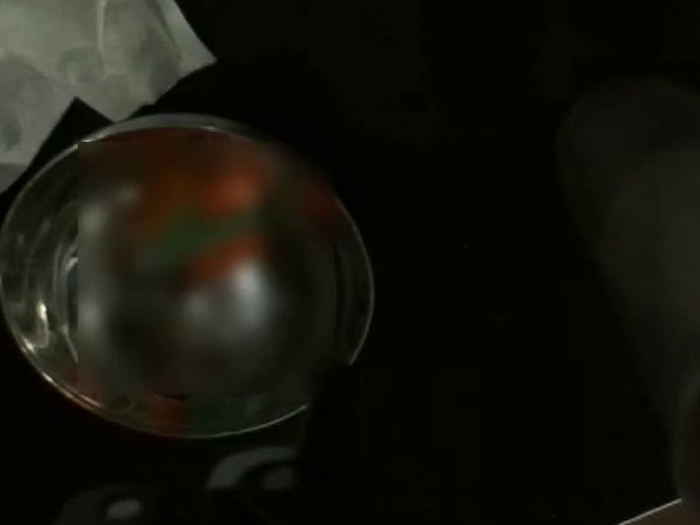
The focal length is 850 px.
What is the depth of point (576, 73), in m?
0.326
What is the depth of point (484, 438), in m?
0.415
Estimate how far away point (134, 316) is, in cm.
30.2
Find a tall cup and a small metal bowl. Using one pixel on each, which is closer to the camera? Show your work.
Tall cup: pixel (697, 225), depth ≈ 21.9 cm
Small metal bowl: pixel (188, 272), depth ≈ 31.6 cm
Depths: 21.9 < 31.6
Closer: tall cup
